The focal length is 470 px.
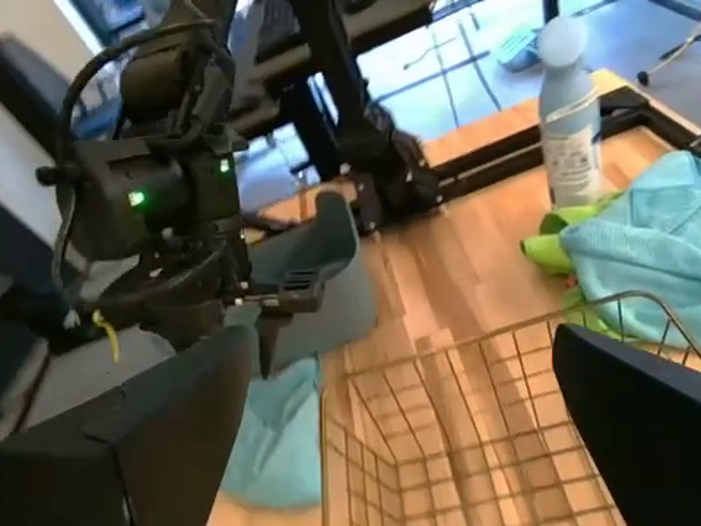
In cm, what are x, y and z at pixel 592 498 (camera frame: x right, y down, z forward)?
(20.0, 19.5, 38.2)

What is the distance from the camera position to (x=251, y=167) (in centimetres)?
303.7

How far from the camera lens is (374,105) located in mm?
636

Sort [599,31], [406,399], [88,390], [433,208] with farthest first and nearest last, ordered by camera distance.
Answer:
[599,31] → [88,390] → [433,208] → [406,399]

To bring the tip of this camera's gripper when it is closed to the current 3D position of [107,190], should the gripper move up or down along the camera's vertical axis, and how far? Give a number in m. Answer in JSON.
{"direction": "up", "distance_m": 0.063}

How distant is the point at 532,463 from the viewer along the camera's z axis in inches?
16.49

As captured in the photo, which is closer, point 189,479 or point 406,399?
point 189,479

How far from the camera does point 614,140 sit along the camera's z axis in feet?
2.184

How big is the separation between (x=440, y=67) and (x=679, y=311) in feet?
9.162

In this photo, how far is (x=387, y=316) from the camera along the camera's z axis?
0.604m

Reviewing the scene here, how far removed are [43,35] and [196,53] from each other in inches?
135.83

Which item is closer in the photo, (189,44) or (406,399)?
(189,44)

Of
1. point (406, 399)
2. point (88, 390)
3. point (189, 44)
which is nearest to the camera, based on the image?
point (189, 44)

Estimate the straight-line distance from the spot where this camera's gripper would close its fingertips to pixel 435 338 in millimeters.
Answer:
458

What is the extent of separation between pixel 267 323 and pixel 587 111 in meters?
0.375

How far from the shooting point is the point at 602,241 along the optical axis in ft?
1.523

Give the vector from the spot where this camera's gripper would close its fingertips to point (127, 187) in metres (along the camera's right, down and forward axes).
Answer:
(-0.153, -0.066, 0.191)

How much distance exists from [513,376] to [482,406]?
0.046m

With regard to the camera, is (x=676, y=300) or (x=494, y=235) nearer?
(x=676, y=300)

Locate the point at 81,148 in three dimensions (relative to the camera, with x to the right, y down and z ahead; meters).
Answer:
(-0.168, -0.072, 0.298)

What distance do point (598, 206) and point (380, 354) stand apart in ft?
0.990

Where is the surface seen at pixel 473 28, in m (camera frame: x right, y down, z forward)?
(0.821, -1.557, 3.106)

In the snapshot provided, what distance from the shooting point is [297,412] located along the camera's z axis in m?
0.531

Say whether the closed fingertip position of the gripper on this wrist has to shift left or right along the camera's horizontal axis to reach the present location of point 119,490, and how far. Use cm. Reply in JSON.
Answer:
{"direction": "left", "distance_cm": 4.3}

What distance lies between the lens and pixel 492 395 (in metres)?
0.477

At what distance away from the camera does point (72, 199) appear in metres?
0.309

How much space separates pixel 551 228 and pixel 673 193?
0.125 metres
